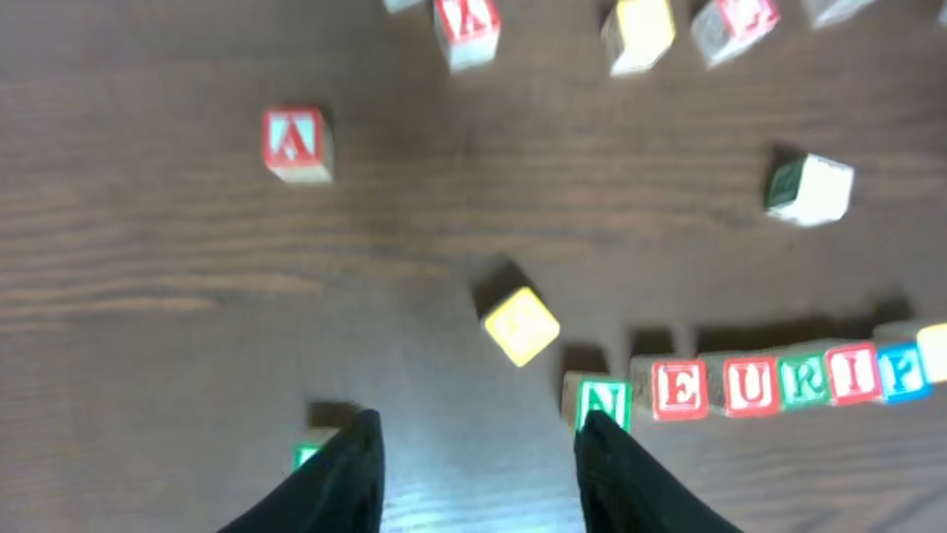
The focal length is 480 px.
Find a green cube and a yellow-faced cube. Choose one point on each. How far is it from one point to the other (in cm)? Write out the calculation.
Green cube: pixel (804, 376), depth ≈ 26.2 cm
Yellow-faced cube: pixel (521, 324), depth ≈ 25.5 cm
Offset in the image plane ≈ 16.0 cm
Depth offset = 26.2 - 25.5 = 0.7 cm
Straight-line distance = √(offset in the image plane² + depth offset²) = √(16.0² + 0.7²) = 16.0 cm
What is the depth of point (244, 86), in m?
0.28
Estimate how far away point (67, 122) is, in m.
0.27
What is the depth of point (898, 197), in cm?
31.3
